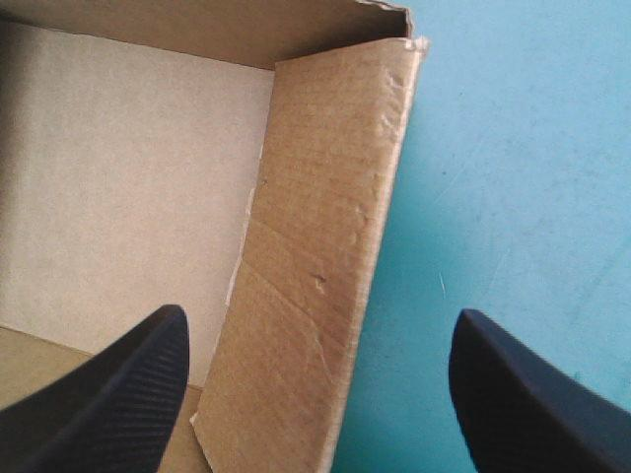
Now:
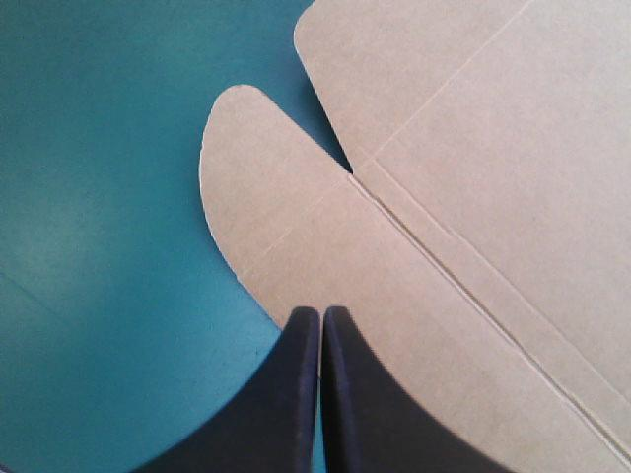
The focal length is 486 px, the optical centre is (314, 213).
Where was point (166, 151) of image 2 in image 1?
out of view
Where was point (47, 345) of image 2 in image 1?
out of view
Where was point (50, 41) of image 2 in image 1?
out of view
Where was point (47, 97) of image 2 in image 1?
out of view
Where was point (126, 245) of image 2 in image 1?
out of view
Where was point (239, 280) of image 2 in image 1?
out of view
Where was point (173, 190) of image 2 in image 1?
out of view
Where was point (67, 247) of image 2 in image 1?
out of view
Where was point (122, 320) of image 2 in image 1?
out of view
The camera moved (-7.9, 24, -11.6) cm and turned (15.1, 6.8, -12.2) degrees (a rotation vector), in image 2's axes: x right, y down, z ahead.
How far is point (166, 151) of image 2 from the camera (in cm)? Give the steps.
Same point in image 1: out of view, so can't triangulate
Estimated depth ≈ 33.0 cm
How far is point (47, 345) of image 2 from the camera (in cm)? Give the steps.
Same point in image 1: out of view, so can't triangulate
Estimated depth ≈ 30.1 cm
